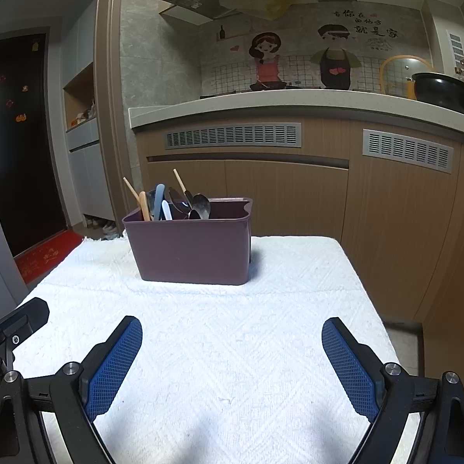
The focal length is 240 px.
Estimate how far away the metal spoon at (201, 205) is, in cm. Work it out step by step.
Physical size ≈ 3.7 cm
Opposite edges: (193, 196), (209, 214)
Size in the image = √((209 − 193)² + (214 − 196)²) = 24 px
Distance = focal length × physical size ÷ size in the image = 240 × 3.7 ÷ 24 = 37.0 cm
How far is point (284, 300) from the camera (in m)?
0.32
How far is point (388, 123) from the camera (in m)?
0.50
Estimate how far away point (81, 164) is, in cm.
170.6
